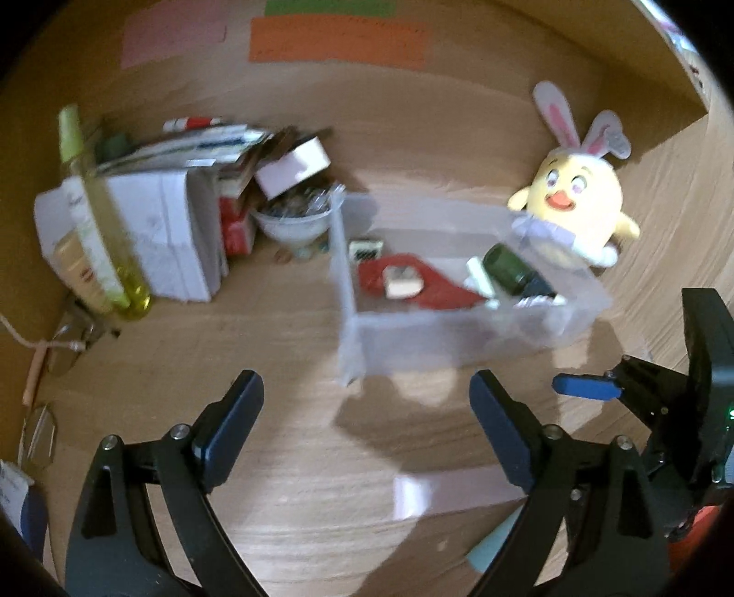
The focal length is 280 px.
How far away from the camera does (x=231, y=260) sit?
29.1 centimetres

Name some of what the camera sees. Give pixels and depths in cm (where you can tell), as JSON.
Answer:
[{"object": "yellow-green bottle", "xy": [101, 220]}, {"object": "clear plastic bin", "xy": [353, 321]}, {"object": "dark green bottle", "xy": [509, 266], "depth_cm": 27.7}]

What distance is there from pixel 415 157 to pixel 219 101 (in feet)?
0.86

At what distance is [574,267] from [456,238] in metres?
0.14

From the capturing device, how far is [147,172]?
0.15 meters

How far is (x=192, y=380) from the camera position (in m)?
0.19

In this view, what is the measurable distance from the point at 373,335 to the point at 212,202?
18.7cm

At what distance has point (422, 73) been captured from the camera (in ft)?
0.84

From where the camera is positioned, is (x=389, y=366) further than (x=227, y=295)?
No

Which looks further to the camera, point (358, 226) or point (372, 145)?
point (372, 145)

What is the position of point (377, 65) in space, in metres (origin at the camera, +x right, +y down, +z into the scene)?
(0.012, -0.269, 0.246)

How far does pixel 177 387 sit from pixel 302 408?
105 millimetres

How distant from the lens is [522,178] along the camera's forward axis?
37.9 cm

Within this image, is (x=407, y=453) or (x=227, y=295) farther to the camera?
(x=227, y=295)

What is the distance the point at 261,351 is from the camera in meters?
0.22

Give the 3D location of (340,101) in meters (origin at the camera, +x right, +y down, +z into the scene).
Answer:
(-0.032, -0.230, 0.273)

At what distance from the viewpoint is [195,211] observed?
190 mm

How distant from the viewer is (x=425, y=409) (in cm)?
19.7
